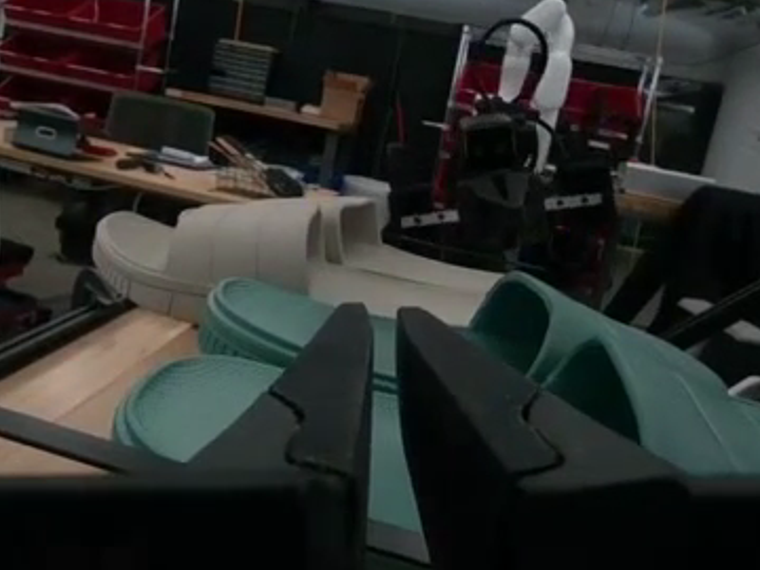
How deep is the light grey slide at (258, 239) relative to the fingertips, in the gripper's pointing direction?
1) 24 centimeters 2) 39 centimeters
1)

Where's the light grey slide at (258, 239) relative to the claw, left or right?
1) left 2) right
1)

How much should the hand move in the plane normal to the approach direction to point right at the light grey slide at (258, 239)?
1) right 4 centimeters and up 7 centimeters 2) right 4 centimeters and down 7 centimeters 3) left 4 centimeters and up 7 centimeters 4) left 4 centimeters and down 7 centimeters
4)

